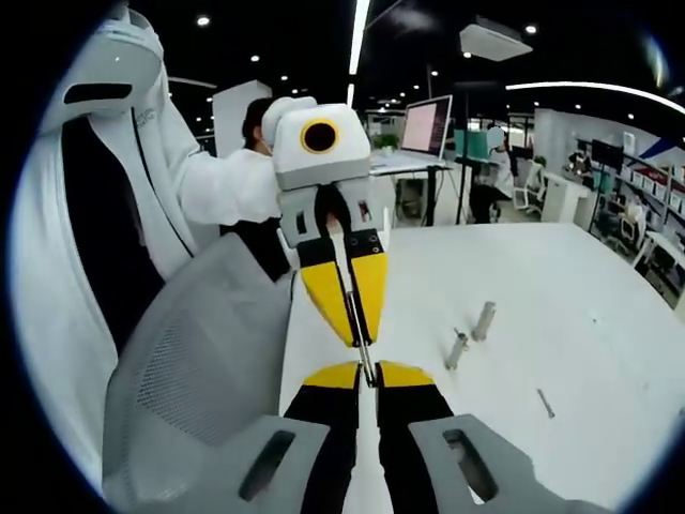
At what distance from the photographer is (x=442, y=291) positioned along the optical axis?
0.40m

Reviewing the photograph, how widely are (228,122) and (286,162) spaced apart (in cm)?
473.7

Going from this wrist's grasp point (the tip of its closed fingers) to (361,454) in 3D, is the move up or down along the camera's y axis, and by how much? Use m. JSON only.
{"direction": "down", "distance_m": 0.140}

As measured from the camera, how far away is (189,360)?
0.18 meters

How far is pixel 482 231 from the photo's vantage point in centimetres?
62.1

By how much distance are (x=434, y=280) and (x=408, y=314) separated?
113 millimetres

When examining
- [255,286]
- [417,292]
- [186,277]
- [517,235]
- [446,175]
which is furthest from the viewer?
[446,175]

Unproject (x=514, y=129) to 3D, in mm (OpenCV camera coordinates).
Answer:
(3850, -3242, 3819)

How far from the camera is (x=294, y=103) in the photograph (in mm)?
156

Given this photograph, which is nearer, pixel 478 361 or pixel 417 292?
pixel 478 361

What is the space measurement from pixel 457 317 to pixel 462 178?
178.0cm

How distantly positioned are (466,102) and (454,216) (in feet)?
3.83

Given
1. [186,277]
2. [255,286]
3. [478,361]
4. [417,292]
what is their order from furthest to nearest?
[417,292] → [255,286] → [478,361] → [186,277]

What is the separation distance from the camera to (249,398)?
8.96 inches

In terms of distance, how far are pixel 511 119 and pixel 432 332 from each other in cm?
621.0

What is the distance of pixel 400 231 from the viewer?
2.084 feet

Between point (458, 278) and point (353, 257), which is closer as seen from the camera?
point (353, 257)

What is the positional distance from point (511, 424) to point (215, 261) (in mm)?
440

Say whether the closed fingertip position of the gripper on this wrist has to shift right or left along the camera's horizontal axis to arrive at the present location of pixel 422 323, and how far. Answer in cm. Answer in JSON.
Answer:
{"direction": "right", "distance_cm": 10.0}

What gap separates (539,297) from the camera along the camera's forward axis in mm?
350

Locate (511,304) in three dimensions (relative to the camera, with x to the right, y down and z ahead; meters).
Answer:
(0.289, 0.079, 0.348)

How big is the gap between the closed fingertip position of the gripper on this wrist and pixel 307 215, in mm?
108

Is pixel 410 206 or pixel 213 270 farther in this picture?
pixel 410 206

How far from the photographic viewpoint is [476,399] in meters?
0.21

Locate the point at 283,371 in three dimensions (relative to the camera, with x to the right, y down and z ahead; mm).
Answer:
(-100, 149, 274)

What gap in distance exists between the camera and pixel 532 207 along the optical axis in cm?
250.4

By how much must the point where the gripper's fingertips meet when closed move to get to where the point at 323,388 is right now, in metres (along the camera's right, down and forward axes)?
(-0.017, -0.011, -0.045)
